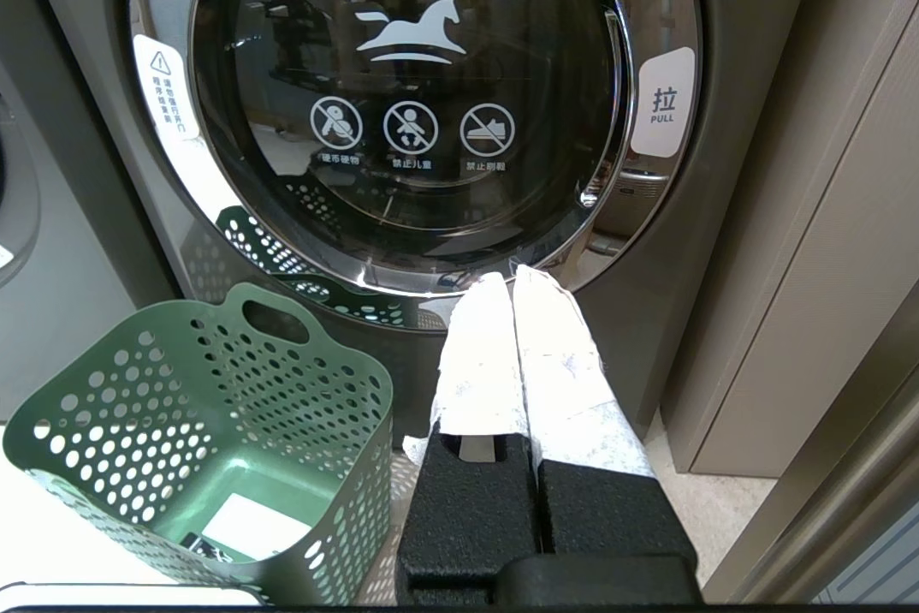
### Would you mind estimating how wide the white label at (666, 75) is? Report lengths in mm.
around 48 mm

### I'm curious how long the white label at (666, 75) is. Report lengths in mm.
around 92 mm

